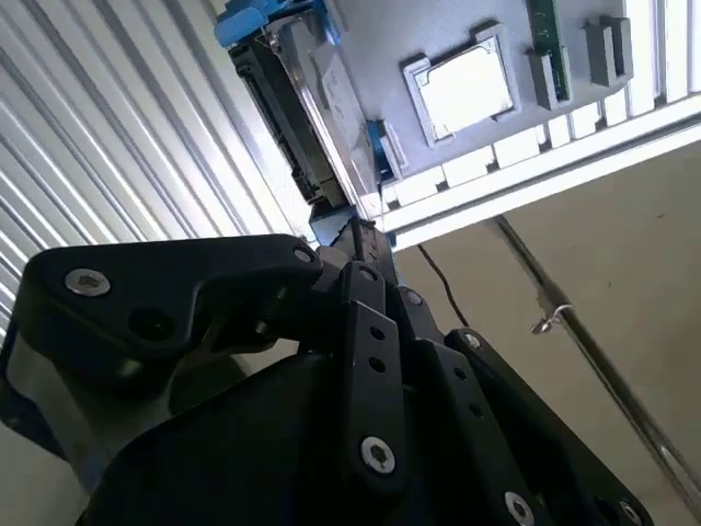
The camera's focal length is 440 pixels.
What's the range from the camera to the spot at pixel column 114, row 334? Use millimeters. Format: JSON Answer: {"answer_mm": 65}
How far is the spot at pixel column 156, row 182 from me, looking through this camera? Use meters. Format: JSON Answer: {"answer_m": 0.328}
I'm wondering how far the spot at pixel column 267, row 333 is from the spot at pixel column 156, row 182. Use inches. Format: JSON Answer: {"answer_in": 10.5}
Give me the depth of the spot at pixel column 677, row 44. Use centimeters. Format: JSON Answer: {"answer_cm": 27.3}
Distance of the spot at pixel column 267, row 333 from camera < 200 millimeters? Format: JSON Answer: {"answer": true}
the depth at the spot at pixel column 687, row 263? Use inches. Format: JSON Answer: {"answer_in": 49.0}
